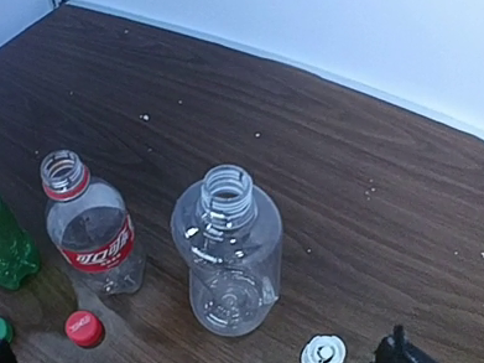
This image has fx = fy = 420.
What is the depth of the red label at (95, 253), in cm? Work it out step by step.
Physical span ≈ 5.3 cm
Opposite edges: (73, 266), (134, 233)
Span in the image = sqrt((134 - 73)^2 + (266 - 233)^2) = 69 px
Distance = focal length * physical span / span in the image = 420 * 5.3 / 69 = 32.3 cm
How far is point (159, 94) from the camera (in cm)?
54.1
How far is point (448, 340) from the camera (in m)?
0.286
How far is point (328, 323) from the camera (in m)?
0.318
